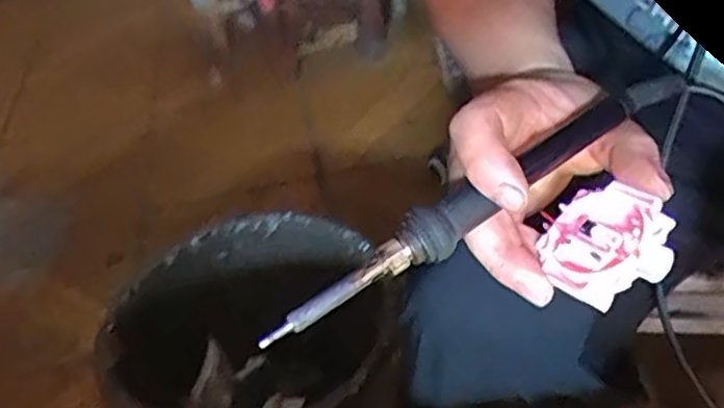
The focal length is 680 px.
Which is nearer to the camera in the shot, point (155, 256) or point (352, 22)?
point (155, 256)

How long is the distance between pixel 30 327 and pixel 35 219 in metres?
0.23

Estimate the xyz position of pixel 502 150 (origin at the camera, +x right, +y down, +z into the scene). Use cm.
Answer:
(5.5, -2.1, 26.7)

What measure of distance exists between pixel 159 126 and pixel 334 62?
0.40m

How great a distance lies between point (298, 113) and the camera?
1.44 meters

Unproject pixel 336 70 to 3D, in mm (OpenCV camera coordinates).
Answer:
(-54, -284, 1452)

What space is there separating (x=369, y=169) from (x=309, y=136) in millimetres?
134

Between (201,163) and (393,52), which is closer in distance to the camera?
(201,163)

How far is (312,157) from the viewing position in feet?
3.99

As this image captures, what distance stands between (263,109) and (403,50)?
1.125 feet

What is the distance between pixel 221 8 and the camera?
155.3 cm

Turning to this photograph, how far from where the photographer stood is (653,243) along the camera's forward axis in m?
0.27

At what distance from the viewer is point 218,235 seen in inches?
26.66

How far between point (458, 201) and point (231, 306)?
484 mm

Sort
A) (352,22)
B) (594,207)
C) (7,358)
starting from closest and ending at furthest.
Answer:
(594,207) < (7,358) < (352,22)

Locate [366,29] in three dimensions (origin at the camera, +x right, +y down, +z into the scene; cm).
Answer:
(1.0, -37.1, 145.8)

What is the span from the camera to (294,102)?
4.665ft

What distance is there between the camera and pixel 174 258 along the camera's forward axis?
0.66 m

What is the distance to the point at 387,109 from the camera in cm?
133.1

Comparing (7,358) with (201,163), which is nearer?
(7,358)

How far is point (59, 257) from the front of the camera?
1149mm

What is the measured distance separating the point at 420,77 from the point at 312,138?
298mm

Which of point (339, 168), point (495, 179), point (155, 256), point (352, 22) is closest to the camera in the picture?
point (495, 179)
